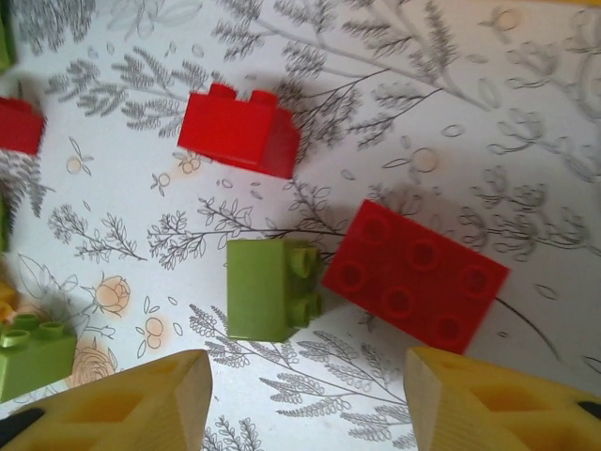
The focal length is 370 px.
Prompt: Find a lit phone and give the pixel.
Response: No lit phone in view, so I can't say.

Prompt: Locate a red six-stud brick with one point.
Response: (x=413, y=276)

